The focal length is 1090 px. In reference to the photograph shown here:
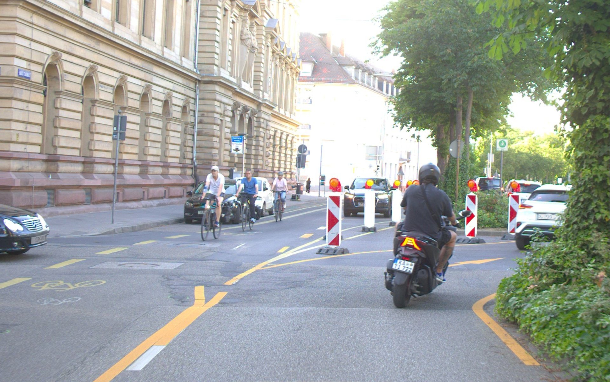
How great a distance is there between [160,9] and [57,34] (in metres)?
12.0

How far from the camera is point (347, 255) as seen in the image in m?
21.5

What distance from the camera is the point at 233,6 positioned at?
1977 inches

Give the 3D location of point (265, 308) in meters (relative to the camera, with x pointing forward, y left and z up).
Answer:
(12.69, 0.44, -1.40)

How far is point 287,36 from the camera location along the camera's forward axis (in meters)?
72.2

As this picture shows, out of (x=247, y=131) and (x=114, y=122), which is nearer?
(x=114, y=122)

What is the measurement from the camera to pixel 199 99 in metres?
47.4

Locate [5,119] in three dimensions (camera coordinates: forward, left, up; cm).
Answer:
(2750, 751, 170)

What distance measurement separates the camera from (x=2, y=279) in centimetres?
1575

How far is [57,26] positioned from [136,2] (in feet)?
28.1

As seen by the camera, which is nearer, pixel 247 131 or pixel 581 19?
pixel 581 19

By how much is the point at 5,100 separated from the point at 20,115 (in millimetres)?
549

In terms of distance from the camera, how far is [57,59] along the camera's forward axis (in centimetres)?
2969

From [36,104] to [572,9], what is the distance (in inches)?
785

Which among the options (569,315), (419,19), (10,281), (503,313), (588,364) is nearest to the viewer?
(588,364)

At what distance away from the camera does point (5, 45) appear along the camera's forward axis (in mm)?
27380

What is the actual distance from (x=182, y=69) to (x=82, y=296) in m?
31.1

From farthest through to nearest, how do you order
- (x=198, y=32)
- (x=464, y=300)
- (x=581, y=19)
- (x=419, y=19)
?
1. (x=198, y=32)
2. (x=419, y=19)
3. (x=464, y=300)
4. (x=581, y=19)

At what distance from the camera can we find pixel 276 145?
216 feet

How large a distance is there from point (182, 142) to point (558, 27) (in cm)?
3434

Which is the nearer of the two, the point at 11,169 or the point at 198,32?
the point at 11,169

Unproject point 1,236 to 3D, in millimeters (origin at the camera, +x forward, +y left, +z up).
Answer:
(18061, 4996, -802)

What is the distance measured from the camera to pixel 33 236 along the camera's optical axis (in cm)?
1853
